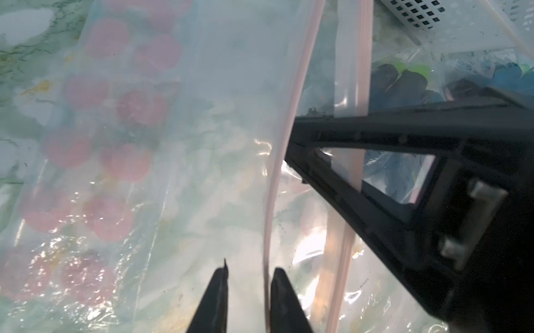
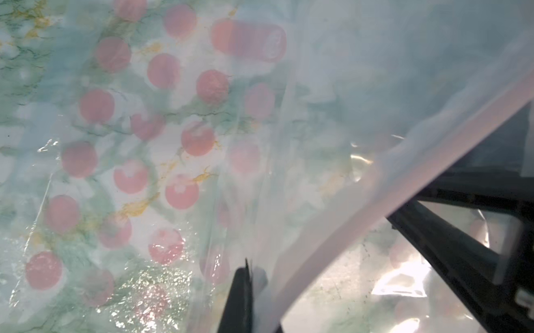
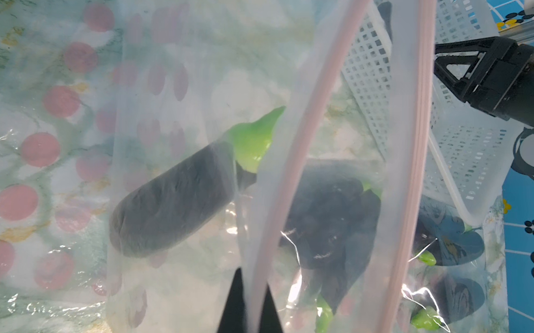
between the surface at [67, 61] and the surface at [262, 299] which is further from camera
surface at [67, 61]

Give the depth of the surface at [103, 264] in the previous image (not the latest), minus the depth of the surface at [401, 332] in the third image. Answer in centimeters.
-25.0

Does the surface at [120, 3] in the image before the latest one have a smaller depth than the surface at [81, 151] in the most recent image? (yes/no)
Yes

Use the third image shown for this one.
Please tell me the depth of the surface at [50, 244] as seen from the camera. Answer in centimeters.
22.1

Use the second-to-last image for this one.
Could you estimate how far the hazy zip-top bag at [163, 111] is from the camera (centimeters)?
20.8

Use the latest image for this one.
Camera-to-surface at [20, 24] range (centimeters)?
20.1

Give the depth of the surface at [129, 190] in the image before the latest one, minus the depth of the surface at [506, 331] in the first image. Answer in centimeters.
12.5

